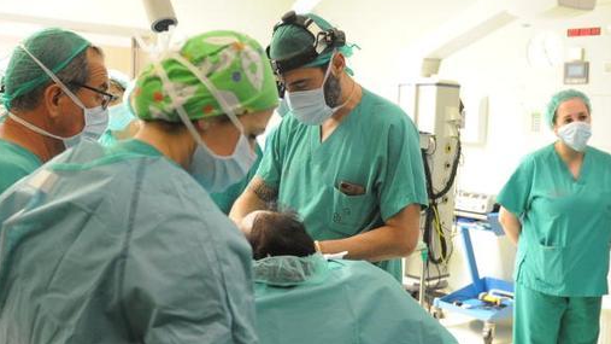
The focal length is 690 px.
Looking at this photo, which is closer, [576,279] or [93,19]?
[576,279]

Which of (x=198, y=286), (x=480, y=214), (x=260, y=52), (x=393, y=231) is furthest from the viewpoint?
(x=480, y=214)

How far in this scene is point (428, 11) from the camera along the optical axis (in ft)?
17.6

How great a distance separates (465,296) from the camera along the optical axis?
4.64 m

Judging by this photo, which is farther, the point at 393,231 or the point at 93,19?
the point at 93,19

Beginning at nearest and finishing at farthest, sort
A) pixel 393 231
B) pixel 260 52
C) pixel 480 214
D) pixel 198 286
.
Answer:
1. pixel 198 286
2. pixel 260 52
3. pixel 393 231
4. pixel 480 214

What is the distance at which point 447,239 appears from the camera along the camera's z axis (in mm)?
3296

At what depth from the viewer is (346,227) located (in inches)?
75.4

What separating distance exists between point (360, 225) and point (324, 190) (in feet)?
0.46

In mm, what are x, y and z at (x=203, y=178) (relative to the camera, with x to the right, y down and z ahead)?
(-159, 9, 1082)

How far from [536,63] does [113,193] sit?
4.34 meters

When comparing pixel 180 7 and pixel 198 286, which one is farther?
pixel 180 7

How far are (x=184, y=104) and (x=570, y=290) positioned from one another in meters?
2.26

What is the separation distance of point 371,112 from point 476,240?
130 inches

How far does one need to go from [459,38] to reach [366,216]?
1.25 meters

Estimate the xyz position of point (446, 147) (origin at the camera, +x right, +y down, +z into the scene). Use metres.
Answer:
(0.64, -0.11, 3.12)

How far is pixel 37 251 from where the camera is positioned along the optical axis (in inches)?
34.2

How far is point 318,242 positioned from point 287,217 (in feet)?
1.52

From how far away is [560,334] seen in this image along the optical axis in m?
2.90

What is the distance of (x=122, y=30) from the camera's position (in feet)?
16.9

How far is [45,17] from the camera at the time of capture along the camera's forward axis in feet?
15.6

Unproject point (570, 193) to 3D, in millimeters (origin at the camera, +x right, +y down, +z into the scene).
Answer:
(1117, 91, 2863)

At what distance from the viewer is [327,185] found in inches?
75.9
